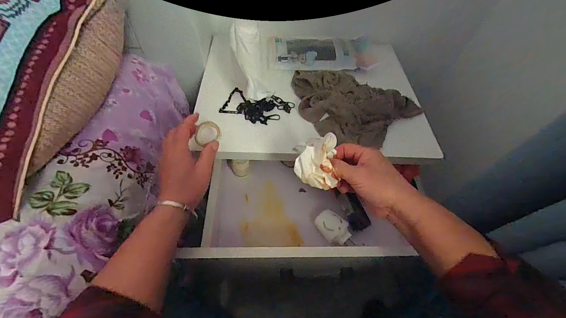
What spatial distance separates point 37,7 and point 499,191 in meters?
0.752

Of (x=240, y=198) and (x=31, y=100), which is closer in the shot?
(x=31, y=100)

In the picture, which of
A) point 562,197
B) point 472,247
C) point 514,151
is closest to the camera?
point 472,247

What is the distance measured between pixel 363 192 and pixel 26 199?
40.0 cm

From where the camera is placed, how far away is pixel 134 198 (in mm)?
380

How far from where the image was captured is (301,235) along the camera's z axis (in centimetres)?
50.6

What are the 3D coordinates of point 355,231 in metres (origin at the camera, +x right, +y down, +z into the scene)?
(0.147, 0.146, 0.506)

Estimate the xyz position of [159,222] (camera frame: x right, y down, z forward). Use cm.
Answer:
(-14.8, 7.7, 30.1)

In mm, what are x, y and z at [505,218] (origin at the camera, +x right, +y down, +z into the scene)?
(368, 99, 412)

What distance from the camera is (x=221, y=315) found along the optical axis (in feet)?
1.233

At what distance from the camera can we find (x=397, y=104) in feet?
1.618

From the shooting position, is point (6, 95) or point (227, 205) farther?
point (227, 205)

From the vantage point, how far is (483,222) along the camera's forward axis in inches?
17.76

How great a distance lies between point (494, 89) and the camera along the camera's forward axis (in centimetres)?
55.2

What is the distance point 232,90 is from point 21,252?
385 mm

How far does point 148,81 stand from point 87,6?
6.02 inches

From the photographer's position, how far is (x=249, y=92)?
1.358 ft

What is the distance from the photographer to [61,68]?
307 mm

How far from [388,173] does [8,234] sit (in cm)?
43.5

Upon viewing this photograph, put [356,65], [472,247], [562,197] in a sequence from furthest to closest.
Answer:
[356,65] → [562,197] → [472,247]

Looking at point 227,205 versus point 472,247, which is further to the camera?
point 227,205

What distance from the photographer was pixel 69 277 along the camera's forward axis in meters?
0.288

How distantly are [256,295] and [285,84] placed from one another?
409 millimetres
